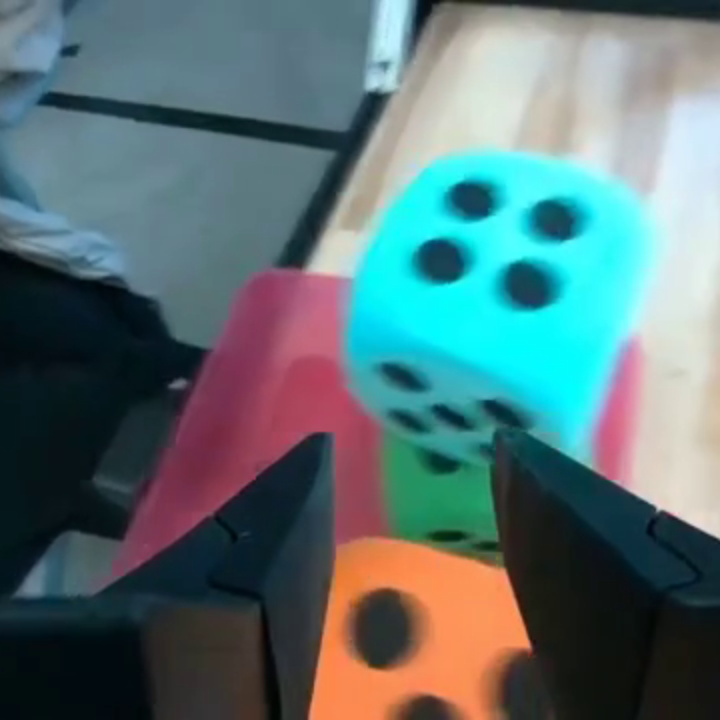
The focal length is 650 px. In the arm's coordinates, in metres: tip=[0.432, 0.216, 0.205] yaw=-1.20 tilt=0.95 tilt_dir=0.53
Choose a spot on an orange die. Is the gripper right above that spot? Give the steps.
Orange die: at (417, 641)
Going straight down, the gripper lands at: (454, 549)
Offset right in the image ≈ -0.009 m
Offset up in the image ≈ -0.019 m
Image right, in the arm's axes = (cos(yaw), sin(yaw)) = (cos(-1.20), sin(-1.20)) = (0.362, -0.932)
Image up, in the arm's axes = (-sin(yaw), cos(yaw)) = (0.932, 0.362)
Move = offset right × image right + offset up × image up = -0.009 × (0.362, -0.932) + (-0.019) × (0.932, 0.362) = (-0.021, 0.002) m
Goal = tip + move = (0.432, 0.216) + (-0.021, 0.002) = (0.411, 0.218) m
Length of the move = √((-0.021)² + 0.002²) = 0.021 m
Lined up (within 0.02 m)? 0.021 ≥ 0.02, so no
